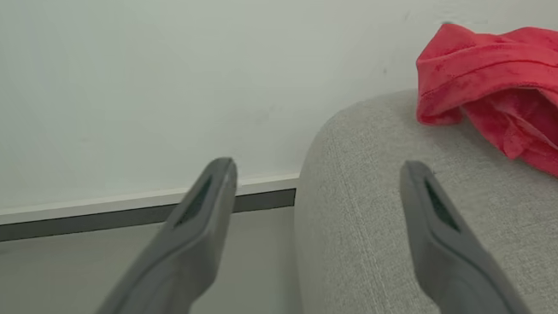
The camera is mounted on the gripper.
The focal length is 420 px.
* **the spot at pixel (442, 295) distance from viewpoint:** 7.7 cm.
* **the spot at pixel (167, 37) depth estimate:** 61.5 cm.
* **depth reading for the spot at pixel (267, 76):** 65.7 cm.
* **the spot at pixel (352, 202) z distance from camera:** 31.9 cm.
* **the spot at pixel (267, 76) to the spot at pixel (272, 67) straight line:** 1.6 cm.
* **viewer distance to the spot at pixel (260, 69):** 64.9 cm.
